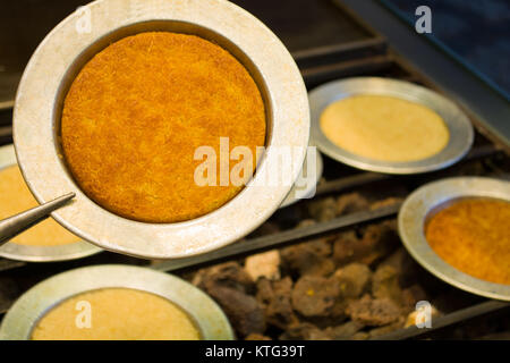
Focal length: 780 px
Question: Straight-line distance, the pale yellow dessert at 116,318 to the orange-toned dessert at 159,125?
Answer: 0.255 meters

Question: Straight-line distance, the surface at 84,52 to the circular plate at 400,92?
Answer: 0.594 meters

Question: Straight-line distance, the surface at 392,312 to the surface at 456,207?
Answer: 0.141 meters

